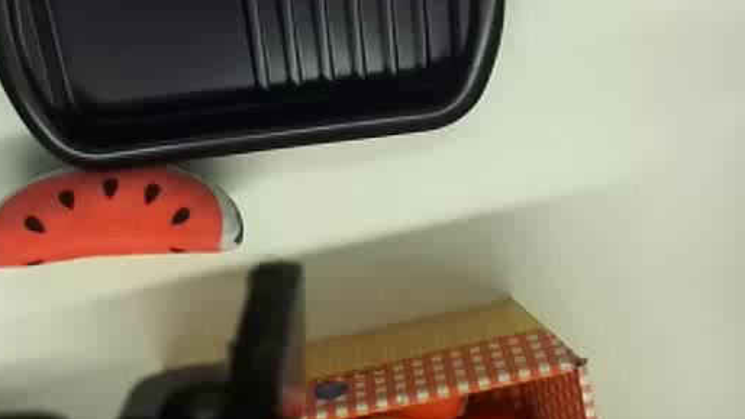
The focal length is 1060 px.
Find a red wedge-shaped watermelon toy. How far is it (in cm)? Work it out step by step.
Pixel: (106, 221)
Endpoints: (102, 172), (109, 257)
Size in pixels = √((109 - 102)² + (257 - 172)²) = 85 px
Actual size ≈ 4.4 cm
Depth = focal length × actual size / size in pixels = 1060 × 4.4 / 85 = 54.9 cm
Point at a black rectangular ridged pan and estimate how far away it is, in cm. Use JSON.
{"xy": [131, 2], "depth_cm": 55.1}
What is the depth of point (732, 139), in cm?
61.0
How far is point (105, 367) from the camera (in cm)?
63.9
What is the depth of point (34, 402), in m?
0.646
